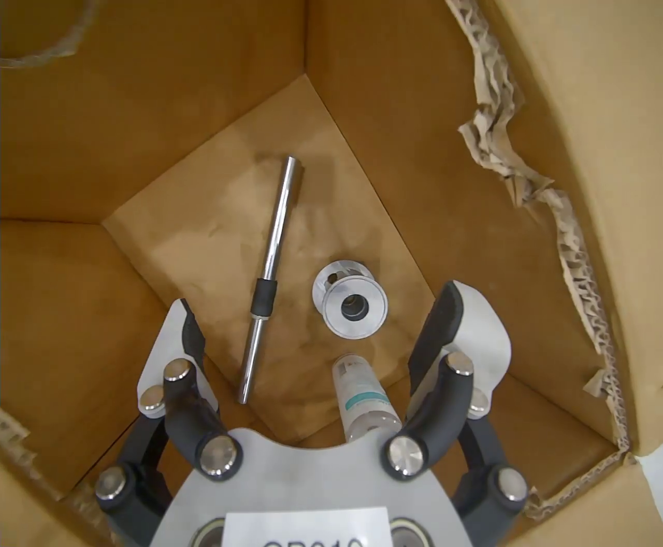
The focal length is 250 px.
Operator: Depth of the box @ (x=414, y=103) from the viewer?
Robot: 116 mm
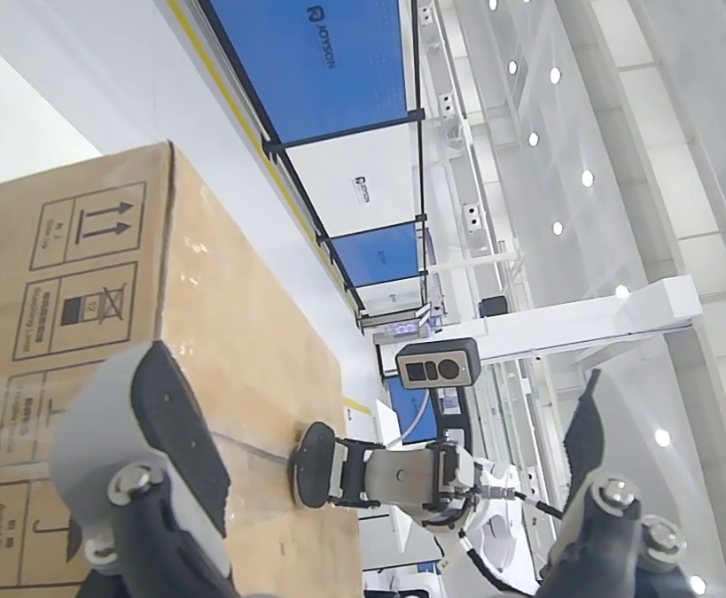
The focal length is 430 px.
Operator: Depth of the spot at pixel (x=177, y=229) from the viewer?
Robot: 176 mm
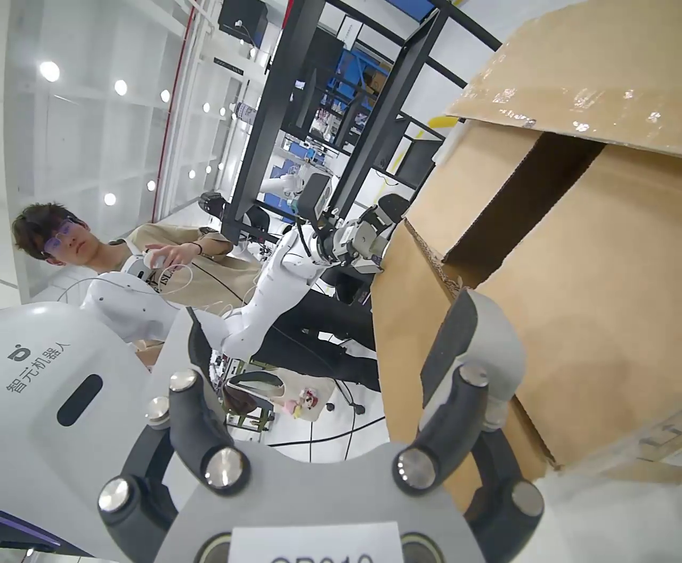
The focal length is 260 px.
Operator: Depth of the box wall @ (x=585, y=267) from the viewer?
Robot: 122 mm
